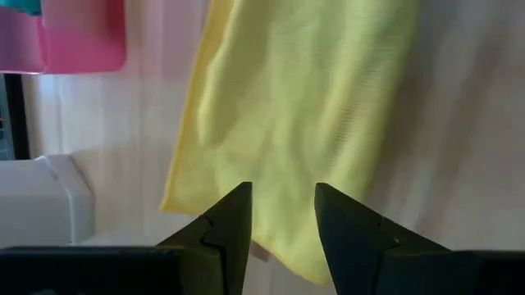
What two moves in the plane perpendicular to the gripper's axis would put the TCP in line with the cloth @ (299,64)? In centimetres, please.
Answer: 1.2 centimetres right, 4.9 centimetres up
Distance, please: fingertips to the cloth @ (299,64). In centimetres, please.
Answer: 9.3 centimetres
